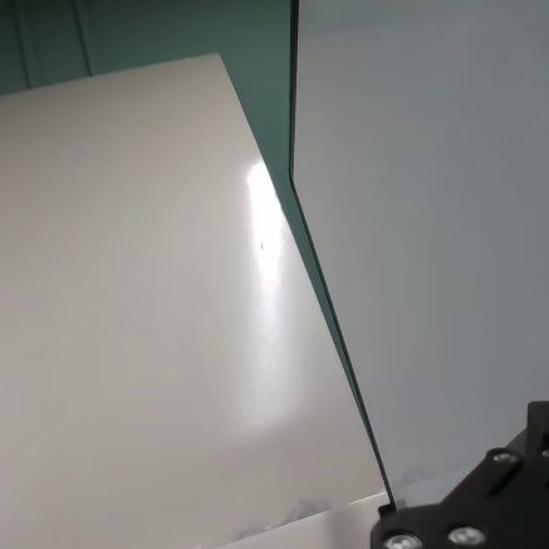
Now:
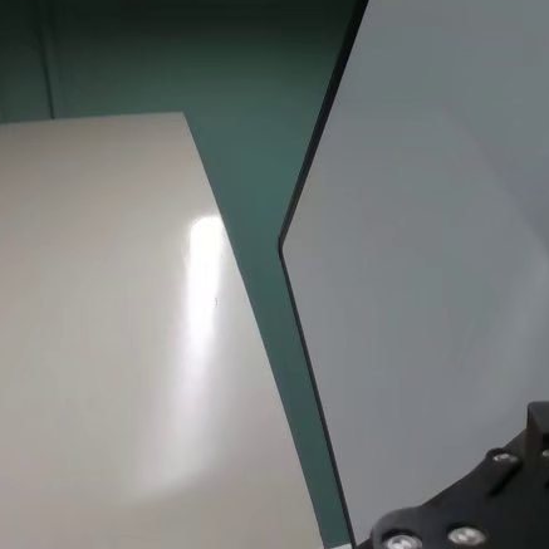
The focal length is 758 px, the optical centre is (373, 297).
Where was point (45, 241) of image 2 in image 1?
[86, 198]
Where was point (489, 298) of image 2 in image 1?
[449, 204]
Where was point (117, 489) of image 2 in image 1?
[167, 442]
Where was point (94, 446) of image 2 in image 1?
[143, 400]
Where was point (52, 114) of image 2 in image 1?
[88, 70]
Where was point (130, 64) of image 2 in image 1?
[162, 8]
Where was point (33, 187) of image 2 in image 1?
[71, 145]
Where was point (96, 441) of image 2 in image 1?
[144, 395]
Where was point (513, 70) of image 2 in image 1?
out of view
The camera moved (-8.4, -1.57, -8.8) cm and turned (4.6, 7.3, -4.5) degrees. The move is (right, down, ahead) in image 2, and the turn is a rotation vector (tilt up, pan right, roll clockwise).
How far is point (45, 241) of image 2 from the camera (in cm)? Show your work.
Same point in image 1: (86, 198)
Lens distortion: small
Corrected for the turn = (86, 198) rotated by (-4.6, -7.3, 4.5) degrees = (-21, 228)
Shift in x = -21 - 45 = -66 px
Pixels from centre = -21 - 373 = -394 px
Depth = (focal length · move right - pixels from centre · move ahead) / shift = (758 · (-8.4) - (-394) · (-8.8)) / (-66) = (-6367.2 - 3467.2) / (-66) = -9834.4 / (-66) = 149.0 cm
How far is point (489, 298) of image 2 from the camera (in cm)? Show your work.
Same point in image 1: (449, 204)
Lens distortion: small
Corrected for the turn = (449, 204) rotated by (-4.6, -7.3, 4.5) degrees = (357, 268)
Shift in x = 357 - 489 = -132 px
Pixels from centre = 357 - 373 = -16 px
Depth = (focal length · move right - pixels from centre · move ahead) / shift = (758 · (-8.4) - (-16) · (-8.8)) / (-132) = (-6367.2 - 140.8) / (-132) = -6508 / (-132) = 49.3 cm
